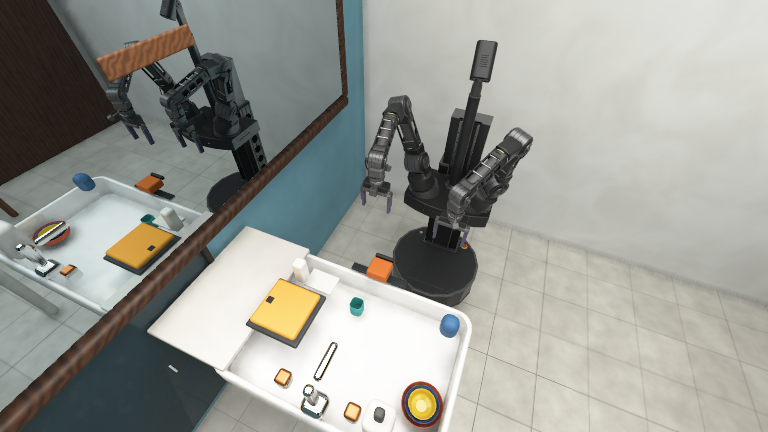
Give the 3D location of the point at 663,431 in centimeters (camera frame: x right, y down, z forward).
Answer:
(154.9, 119.4, 180.4)

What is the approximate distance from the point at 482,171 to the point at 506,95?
1.12 metres

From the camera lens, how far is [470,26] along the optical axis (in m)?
1.88

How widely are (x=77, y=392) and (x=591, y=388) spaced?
244.8 centimetres

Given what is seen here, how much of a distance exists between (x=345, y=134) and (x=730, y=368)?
9.588 feet

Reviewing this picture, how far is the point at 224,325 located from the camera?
1.25m

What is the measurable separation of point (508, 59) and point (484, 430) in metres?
2.11

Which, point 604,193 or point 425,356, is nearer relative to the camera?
point 425,356

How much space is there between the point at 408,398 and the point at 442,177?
3.694 ft

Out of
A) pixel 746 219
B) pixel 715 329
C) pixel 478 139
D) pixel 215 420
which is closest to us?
pixel 478 139

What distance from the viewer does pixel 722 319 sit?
226.9 centimetres

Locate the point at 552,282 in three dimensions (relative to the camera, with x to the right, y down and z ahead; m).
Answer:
(1.261, 0.498, 2.437)

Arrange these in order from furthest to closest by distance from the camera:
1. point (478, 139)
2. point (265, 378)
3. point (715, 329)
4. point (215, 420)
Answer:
point (715, 329) → point (215, 420) → point (478, 139) → point (265, 378)

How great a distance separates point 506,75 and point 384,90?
84.1 cm

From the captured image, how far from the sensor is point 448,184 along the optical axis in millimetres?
1781

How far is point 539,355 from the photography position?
6.787 ft

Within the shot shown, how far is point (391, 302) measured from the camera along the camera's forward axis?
147.7cm

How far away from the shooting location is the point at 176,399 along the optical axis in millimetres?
1516

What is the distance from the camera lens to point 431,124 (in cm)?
241.3

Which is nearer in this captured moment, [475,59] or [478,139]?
[475,59]

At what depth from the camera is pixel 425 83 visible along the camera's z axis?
7.274 ft

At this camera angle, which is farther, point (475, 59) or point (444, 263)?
point (444, 263)

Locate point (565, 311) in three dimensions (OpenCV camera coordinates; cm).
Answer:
(127.1, 66.9, 227.9)
